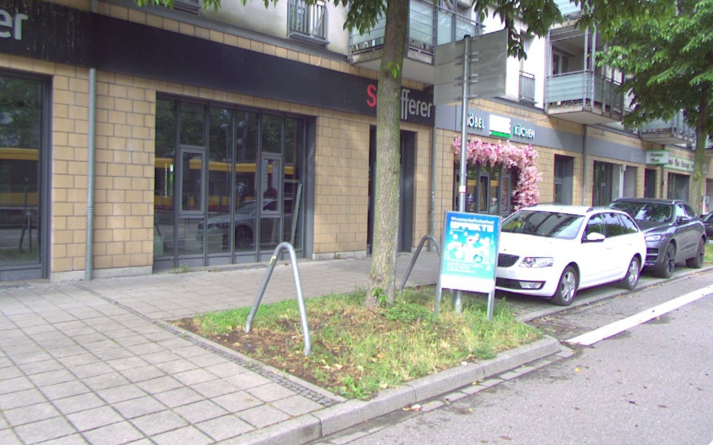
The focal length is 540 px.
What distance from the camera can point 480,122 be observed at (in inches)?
615

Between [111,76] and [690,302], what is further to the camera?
[690,302]

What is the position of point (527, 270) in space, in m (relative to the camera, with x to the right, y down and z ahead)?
(2.50, 0.68, 8.39)

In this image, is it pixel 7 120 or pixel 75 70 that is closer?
pixel 75 70

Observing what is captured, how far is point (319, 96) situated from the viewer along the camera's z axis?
36.2ft

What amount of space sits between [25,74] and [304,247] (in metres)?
6.19

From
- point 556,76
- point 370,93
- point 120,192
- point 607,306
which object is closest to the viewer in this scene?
point 120,192

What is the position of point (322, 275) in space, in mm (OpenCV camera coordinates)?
(-612, 891, 9359)

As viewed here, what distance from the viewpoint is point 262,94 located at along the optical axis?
10.00m

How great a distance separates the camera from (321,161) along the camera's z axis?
11367 millimetres

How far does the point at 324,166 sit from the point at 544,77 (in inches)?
419

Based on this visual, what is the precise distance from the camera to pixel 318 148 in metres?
11.3

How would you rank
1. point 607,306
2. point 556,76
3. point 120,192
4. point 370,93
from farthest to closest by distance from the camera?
1. point 556,76
2. point 370,93
3. point 607,306
4. point 120,192

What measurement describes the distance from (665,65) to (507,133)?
527 cm

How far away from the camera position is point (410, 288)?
8.94 meters

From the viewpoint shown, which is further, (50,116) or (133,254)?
(133,254)

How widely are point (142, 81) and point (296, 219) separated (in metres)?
4.57

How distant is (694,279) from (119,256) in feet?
37.5

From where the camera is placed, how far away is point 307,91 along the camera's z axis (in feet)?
35.3

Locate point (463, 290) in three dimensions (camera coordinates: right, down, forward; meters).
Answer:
(1.28, 0.79, 6.77)

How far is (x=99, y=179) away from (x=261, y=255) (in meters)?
3.75

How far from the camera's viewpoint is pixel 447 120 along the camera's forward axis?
1459 centimetres

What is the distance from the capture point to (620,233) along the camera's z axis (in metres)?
10.1
